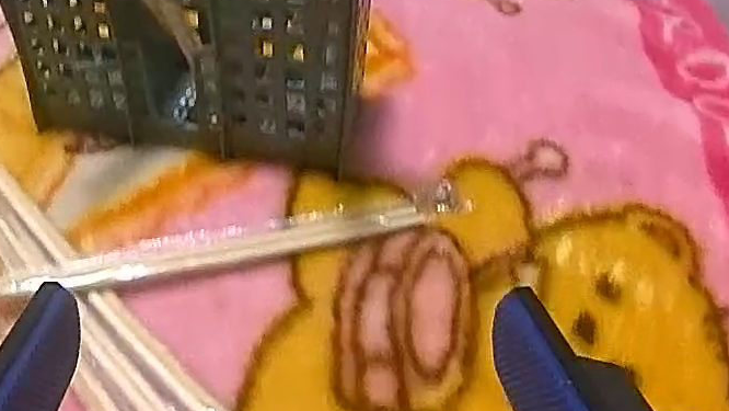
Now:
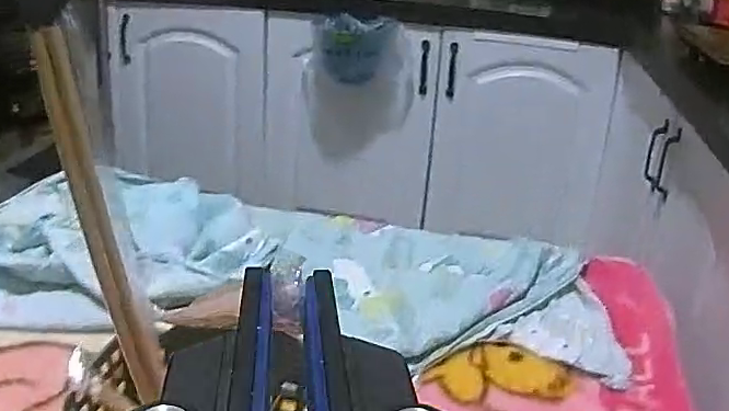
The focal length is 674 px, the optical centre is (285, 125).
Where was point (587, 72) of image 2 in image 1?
out of view
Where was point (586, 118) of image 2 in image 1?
out of view
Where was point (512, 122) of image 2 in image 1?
out of view
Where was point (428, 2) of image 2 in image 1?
out of view
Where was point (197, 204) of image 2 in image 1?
out of view
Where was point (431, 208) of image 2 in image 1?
out of view
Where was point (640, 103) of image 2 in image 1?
out of view
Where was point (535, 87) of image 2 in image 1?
out of view
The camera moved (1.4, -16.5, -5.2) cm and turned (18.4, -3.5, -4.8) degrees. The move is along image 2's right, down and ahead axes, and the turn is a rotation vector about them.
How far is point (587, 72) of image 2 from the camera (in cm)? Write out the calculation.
In image 1: out of view, so can't triangulate
Depth ≈ 137.7 cm
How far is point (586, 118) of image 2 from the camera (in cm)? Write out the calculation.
In image 1: out of view, so can't triangulate
Depth ≈ 140.3 cm
